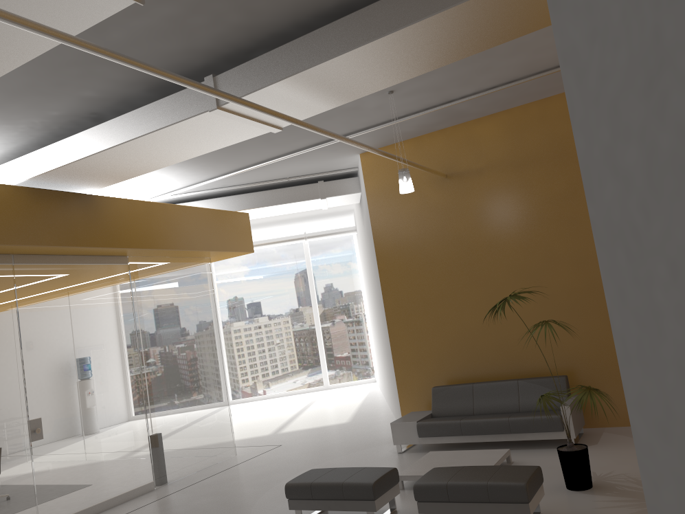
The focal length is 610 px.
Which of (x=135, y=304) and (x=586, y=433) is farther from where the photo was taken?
(x=135, y=304)

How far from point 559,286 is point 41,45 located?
6.73 m

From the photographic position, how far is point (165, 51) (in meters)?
5.42

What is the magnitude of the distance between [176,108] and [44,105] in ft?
4.77

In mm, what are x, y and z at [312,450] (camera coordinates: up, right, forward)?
(-2985, -456, 9410)

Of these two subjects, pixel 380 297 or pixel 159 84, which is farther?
pixel 380 297

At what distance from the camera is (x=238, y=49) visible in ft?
18.4

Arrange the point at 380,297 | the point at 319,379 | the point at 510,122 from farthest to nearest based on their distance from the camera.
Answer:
1. the point at 319,379
2. the point at 380,297
3. the point at 510,122

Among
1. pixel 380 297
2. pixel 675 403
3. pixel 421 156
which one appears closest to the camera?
pixel 675 403

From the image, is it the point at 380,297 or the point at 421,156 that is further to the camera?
the point at 380,297

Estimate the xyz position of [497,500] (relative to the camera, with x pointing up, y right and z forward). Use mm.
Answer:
(-1987, 1261, 4967)

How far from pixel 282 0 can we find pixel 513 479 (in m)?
4.32

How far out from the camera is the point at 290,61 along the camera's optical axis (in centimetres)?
520

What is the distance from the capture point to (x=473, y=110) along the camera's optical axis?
8.49 metres

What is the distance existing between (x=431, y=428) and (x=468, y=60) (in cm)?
462

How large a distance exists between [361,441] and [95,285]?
4.58 meters

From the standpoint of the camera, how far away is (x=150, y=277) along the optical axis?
357 inches

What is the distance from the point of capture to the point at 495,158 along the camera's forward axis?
8734 mm

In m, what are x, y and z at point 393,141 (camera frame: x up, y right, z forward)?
(1.78, 0.78, 9.39)

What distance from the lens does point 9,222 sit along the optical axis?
22.3ft

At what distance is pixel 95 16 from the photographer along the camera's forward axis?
3.97 m

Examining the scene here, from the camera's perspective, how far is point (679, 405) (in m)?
1.26

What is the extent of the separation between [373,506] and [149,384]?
437 centimetres
